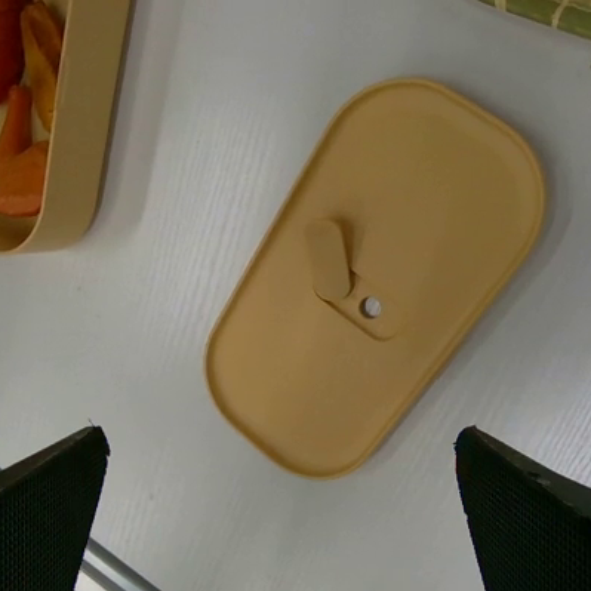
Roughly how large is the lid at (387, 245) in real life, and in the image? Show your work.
True size ≈ 18.7 cm
Opposite edges: (248, 437), (485, 112)
Size in the image = √((485 − 248)² + (437 − 112)²) = 402 px
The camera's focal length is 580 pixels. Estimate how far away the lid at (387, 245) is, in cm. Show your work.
Distance from the camera = focal length × true size ÷ size in the image = 580 × 18.7 ÷ 402 = 27.0 cm
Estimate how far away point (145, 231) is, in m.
0.318
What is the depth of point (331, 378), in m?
0.280
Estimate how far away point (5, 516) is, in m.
0.097
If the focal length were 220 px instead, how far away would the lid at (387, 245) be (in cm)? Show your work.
Distance from the camera = focal length × true size ÷ size in the image = 220 × 18.7 ÷ 402 = 10.2 cm
